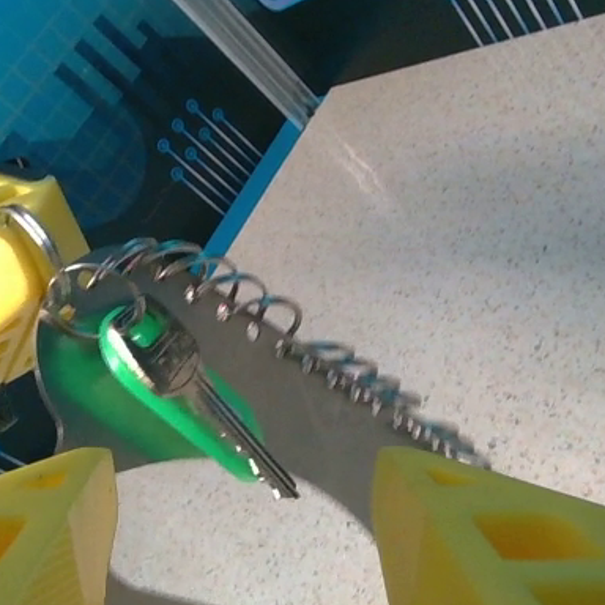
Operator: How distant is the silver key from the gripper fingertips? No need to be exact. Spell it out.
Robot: Four centimetres
